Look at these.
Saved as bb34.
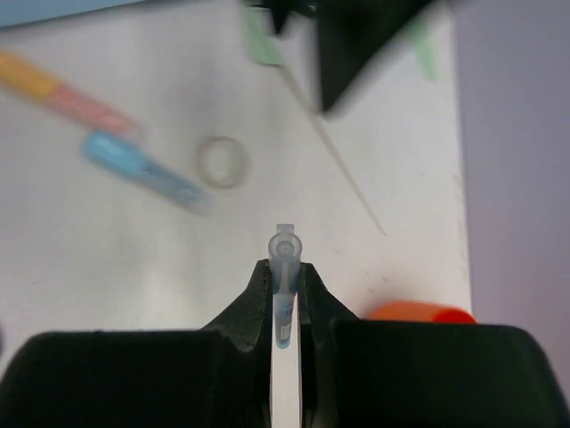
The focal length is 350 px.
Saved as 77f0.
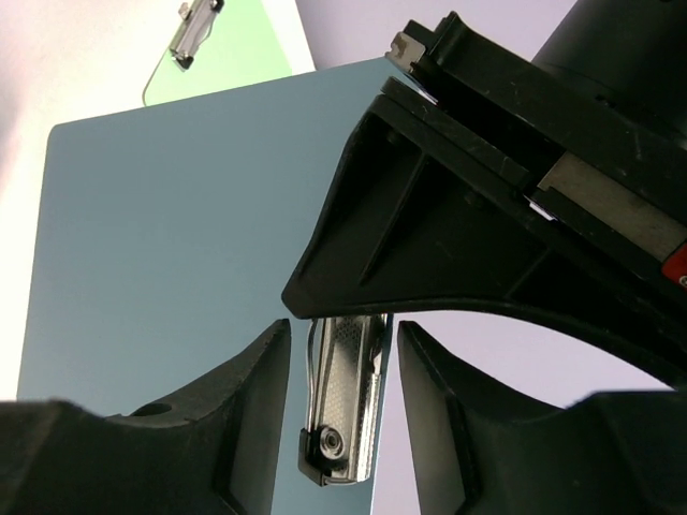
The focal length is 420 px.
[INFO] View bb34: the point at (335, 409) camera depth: 0.041 metres
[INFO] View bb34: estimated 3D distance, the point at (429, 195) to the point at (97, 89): 0.431 metres
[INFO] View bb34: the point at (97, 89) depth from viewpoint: 0.299 metres
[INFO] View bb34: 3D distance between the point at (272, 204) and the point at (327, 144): 0.106 metres
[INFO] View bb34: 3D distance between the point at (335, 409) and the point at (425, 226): 0.494 metres
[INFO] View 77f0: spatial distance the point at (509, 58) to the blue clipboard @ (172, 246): 0.173 metres
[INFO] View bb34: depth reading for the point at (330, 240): 0.413 metres
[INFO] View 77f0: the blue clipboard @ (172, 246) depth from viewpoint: 0.208 metres
